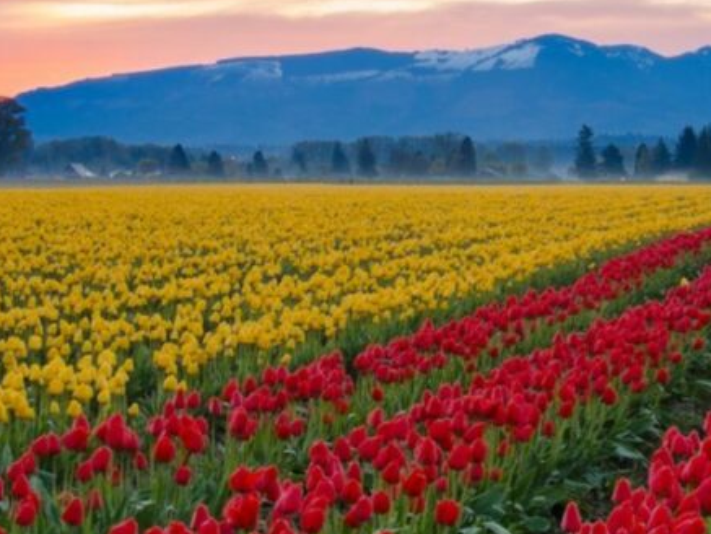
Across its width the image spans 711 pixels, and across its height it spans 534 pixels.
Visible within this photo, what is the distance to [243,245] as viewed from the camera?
2998cm

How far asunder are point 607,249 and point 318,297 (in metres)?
11.5

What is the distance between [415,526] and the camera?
6.67 m

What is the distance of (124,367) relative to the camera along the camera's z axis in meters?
10.8

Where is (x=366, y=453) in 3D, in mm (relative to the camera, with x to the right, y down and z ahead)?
(63, 957, 7421)

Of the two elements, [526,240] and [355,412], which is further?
[526,240]

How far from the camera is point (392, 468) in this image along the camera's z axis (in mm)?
7020

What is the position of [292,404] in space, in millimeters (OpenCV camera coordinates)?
(-443, 975, 10296)

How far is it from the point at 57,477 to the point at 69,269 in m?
15.4

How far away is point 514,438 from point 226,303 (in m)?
9.48

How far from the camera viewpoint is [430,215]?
42844 millimetres

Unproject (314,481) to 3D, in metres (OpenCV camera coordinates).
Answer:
(-0.17, 0.94, 6.41)

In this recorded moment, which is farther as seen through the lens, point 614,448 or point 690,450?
point 614,448

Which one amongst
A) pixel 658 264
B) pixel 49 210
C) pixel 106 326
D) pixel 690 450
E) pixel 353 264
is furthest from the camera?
pixel 49 210

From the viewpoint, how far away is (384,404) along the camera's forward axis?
406 inches

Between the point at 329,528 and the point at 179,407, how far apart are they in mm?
2642

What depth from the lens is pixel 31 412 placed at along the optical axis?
8.90 metres

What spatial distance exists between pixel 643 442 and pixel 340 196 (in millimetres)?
55418

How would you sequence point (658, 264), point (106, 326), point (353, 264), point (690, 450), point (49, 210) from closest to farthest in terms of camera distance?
point (690, 450)
point (106, 326)
point (658, 264)
point (353, 264)
point (49, 210)

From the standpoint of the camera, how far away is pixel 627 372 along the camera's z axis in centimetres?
1048

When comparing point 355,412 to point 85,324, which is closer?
point 355,412

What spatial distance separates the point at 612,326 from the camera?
480 inches

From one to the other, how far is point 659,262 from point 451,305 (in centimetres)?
447
